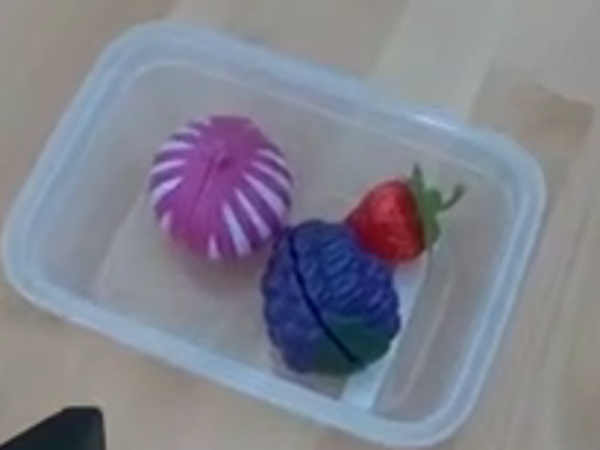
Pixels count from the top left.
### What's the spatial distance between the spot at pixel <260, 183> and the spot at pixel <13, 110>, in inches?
About 5.1 inches

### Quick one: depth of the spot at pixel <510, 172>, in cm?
About 34.5 centimetres

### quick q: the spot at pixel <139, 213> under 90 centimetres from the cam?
Yes

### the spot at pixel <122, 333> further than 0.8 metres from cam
No

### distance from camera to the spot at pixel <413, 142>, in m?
About 0.358 metres

